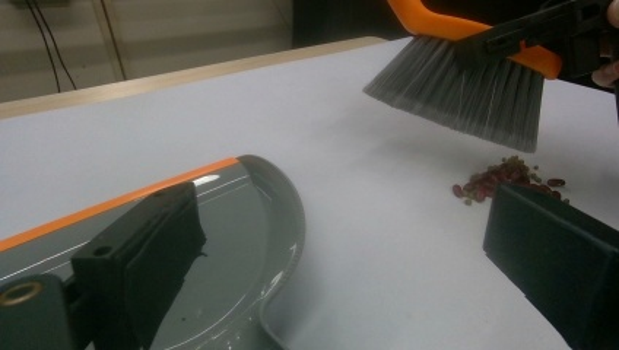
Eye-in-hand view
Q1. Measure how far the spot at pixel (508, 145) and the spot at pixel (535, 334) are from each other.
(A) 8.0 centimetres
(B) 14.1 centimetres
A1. B

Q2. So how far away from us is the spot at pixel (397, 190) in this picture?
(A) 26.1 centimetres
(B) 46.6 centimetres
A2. A

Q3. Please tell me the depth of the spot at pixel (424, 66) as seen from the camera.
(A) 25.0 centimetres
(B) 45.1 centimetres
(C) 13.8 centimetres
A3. A

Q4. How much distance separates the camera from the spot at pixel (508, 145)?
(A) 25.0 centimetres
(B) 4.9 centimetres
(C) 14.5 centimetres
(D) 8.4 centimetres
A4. A

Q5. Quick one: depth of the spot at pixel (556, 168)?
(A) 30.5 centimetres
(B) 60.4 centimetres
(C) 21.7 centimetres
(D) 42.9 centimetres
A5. A

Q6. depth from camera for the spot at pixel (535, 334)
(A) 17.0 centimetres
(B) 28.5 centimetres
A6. A

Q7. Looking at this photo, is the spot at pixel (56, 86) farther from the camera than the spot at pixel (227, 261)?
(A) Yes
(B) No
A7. A

